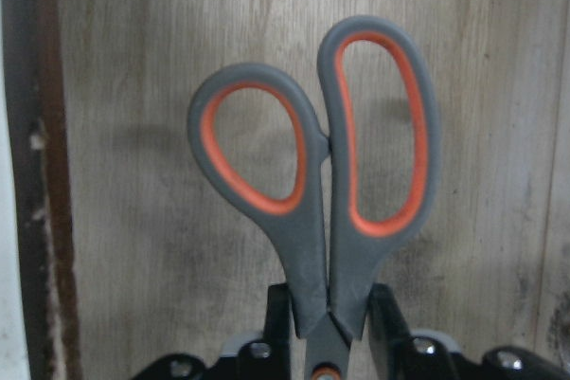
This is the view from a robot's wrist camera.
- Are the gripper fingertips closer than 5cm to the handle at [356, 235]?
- yes
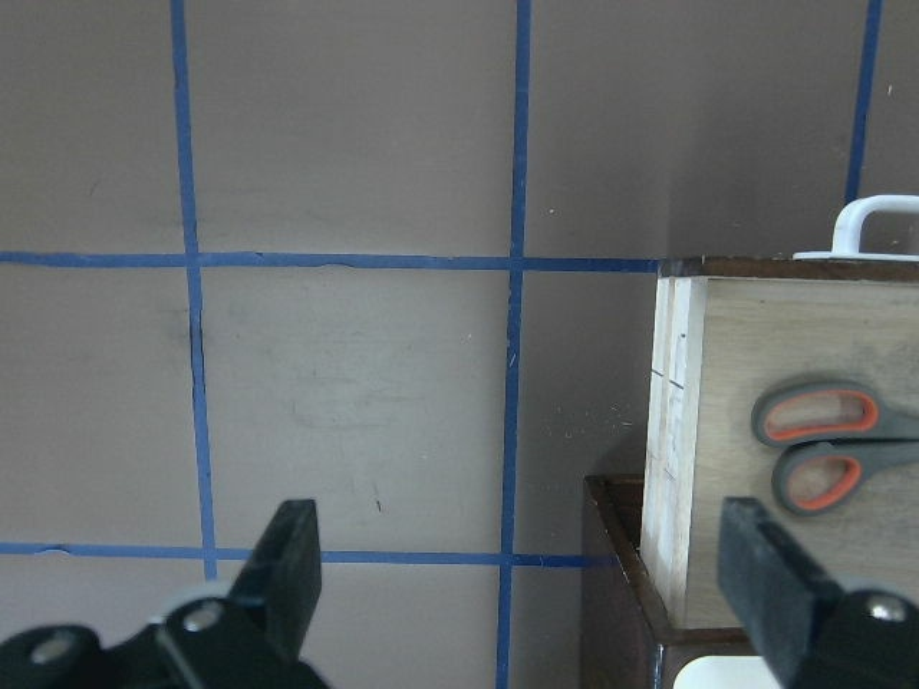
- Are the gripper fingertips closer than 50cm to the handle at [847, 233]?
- yes
